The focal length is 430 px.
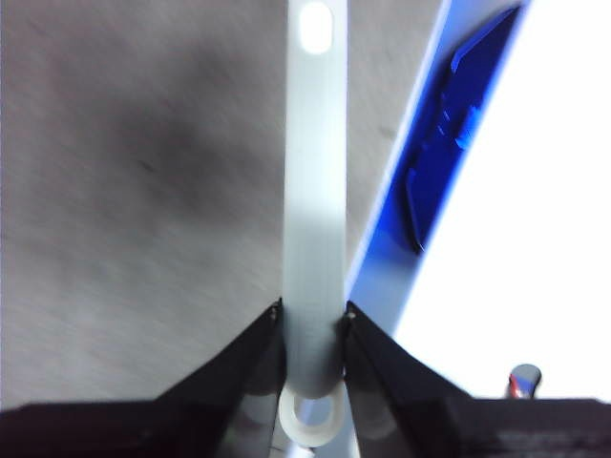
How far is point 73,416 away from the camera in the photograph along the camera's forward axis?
0.181 ft

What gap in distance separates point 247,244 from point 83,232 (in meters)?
0.113

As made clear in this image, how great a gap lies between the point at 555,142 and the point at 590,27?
0.064m

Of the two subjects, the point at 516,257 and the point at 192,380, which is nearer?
the point at 192,380

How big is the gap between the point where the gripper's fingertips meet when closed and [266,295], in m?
0.155

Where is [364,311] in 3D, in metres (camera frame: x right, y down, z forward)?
(0.033, 0.052, 0.275)

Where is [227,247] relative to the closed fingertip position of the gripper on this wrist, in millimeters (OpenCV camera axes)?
(-55, -15, 150)

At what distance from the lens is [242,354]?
3.80 inches

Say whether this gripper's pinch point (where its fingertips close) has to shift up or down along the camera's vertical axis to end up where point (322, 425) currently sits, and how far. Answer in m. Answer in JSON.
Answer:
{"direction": "down", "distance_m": 0.028}

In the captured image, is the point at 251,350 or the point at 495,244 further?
the point at 495,244

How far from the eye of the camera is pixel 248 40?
0.870ft

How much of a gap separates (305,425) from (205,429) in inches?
2.46

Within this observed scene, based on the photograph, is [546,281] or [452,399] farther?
[546,281]

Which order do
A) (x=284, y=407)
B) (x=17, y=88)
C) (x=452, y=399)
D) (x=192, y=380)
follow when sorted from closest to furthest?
(x=452, y=399) < (x=192, y=380) < (x=284, y=407) < (x=17, y=88)

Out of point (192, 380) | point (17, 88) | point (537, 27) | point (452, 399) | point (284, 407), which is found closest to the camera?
point (452, 399)

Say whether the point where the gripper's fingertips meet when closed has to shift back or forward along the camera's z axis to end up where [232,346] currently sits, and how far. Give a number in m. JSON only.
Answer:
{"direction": "back", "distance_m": 0.032}

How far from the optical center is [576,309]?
0.819 ft

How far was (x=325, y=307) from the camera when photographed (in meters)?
0.113

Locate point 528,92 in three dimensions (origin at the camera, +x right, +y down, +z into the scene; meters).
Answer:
(0.120, -0.077, 0.243)

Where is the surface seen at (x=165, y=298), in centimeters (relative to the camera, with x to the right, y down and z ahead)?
(-9.9, 4.6, 29.2)

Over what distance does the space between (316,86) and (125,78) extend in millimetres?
215

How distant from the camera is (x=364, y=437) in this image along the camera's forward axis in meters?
0.105

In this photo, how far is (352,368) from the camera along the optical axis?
112mm

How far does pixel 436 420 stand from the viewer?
0.061m

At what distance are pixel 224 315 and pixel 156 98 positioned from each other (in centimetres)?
14.7

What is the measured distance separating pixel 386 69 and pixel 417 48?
21mm

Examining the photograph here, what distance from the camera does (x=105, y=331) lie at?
30.1cm
